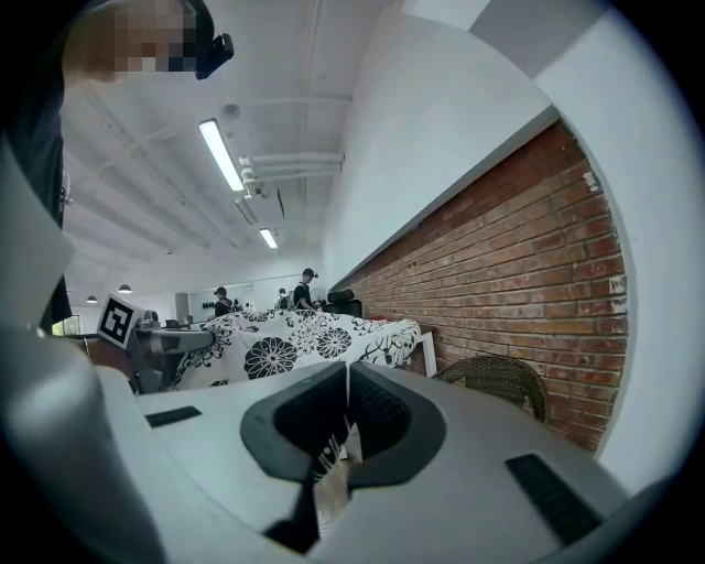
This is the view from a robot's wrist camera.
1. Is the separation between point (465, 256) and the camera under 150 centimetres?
Yes
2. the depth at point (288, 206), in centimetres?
Approx. 340.2 centimetres
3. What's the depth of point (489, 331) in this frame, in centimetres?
Approx. 64.3 centimetres
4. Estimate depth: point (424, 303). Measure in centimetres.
Approx. 113.0 centimetres
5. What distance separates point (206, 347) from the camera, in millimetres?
Approx. 214 millimetres
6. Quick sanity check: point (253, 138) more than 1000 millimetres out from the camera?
Yes
